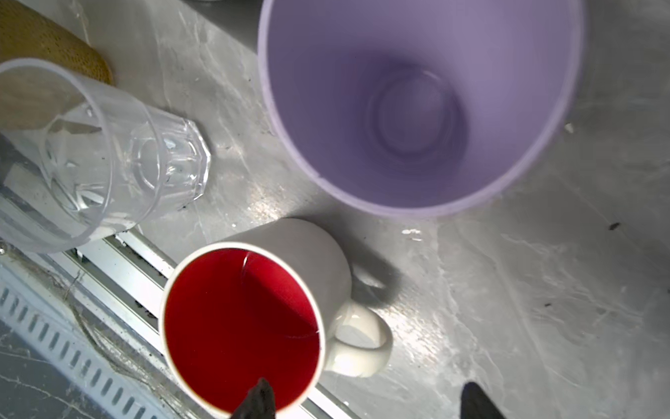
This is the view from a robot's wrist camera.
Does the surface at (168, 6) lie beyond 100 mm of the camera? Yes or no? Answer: Yes
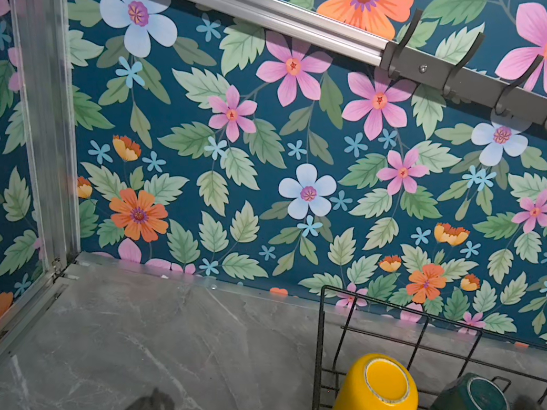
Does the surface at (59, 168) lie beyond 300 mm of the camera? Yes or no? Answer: Yes
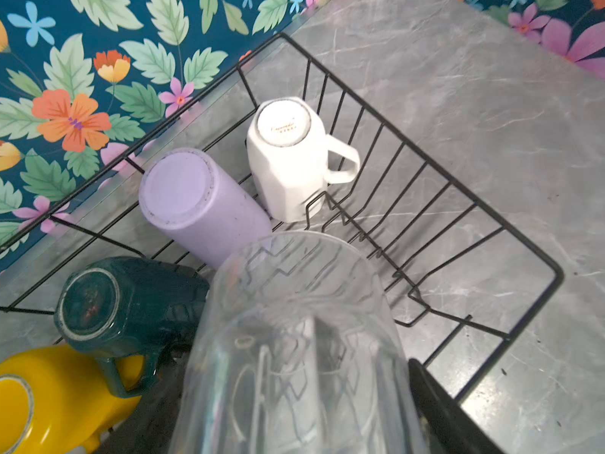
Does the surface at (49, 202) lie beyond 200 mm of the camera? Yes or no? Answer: Yes
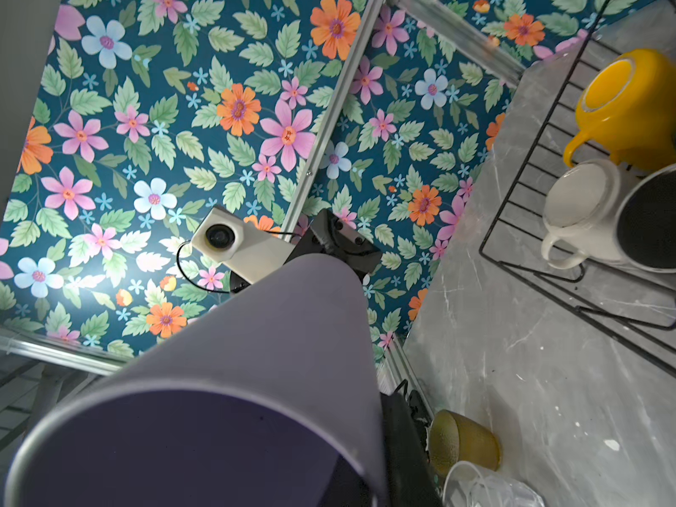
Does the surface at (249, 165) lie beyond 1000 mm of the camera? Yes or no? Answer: No
